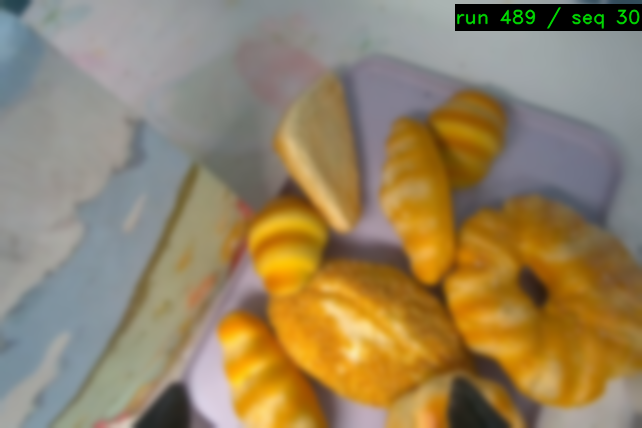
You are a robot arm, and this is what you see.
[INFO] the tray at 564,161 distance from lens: 328 mm
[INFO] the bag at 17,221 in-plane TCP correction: Left by 127 mm / up by 9 mm
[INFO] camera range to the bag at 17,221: 155 mm
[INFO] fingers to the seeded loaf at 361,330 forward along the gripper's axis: 131 mm
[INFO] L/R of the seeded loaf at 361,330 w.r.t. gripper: Right
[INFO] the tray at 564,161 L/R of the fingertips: Right
